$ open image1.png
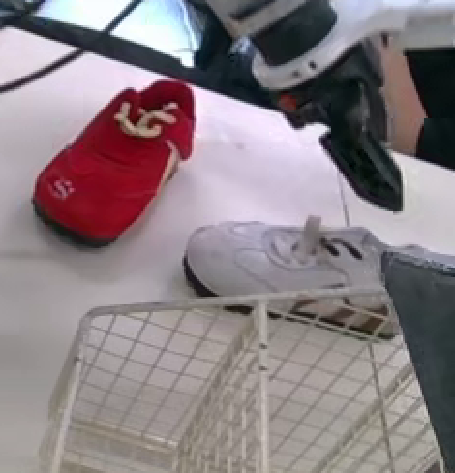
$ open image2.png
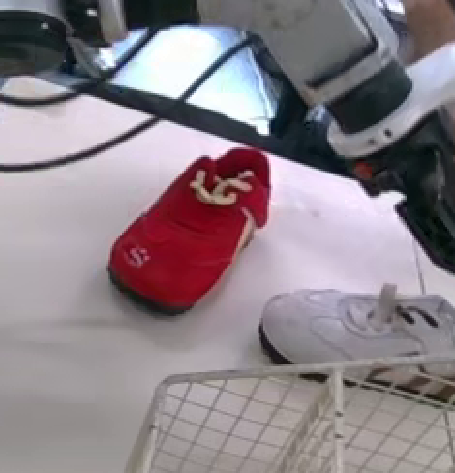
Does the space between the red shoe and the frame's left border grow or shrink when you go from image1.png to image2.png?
Grow
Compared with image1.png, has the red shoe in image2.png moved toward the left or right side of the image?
Right
